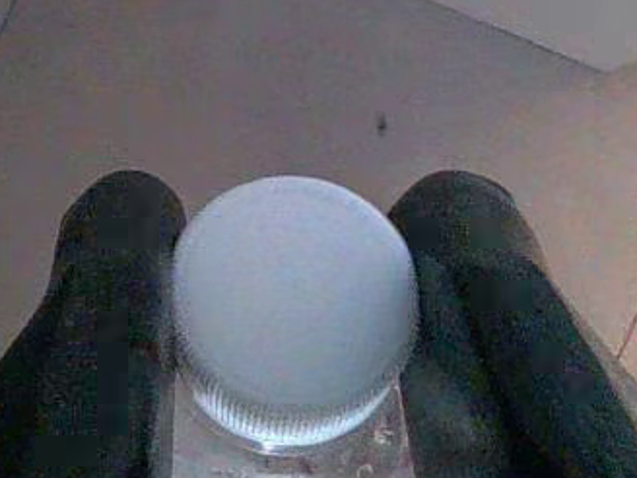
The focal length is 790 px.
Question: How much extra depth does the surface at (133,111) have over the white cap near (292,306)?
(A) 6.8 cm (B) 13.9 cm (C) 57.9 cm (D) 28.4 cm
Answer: (C) 57.9 cm

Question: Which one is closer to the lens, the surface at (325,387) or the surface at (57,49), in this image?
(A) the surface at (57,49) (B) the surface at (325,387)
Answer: (B) the surface at (325,387)

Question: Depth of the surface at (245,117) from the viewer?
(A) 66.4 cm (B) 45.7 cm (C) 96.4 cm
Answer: (A) 66.4 cm

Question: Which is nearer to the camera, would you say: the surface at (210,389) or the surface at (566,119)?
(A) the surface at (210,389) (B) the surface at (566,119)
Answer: (A) the surface at (210,389)

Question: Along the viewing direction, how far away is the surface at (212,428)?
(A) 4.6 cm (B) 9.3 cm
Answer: (B) 9.3 cm

